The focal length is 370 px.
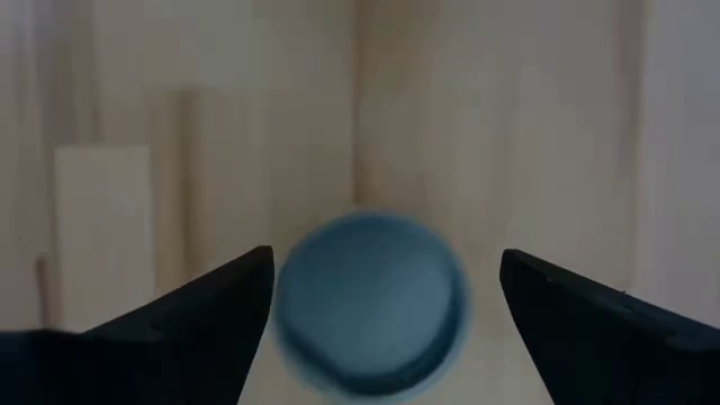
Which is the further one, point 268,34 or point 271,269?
point 268,34

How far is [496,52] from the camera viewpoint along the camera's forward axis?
170 mm

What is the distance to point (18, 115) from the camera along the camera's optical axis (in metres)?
0.157

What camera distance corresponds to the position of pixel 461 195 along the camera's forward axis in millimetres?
173

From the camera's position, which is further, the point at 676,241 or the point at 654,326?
the point at 676,241

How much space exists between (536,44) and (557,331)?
142mm

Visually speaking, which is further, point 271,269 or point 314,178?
point 314,178

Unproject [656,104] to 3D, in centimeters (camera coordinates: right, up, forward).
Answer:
(14.5, 5.0, 17.7)

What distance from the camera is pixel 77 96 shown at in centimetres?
15.8

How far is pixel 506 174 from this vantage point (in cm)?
17.4

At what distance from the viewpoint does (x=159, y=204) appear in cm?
16.4

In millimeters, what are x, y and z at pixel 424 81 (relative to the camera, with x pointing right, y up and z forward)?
(29, 58, 168)

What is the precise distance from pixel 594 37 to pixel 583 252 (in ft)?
0.342

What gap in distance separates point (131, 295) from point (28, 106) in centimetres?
9.3

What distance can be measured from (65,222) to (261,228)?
8.7 cm

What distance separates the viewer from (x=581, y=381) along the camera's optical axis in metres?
0.076

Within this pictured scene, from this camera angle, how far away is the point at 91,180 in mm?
161

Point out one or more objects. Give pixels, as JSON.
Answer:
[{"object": "blurred blue-topped round can", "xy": [371, 303]}]
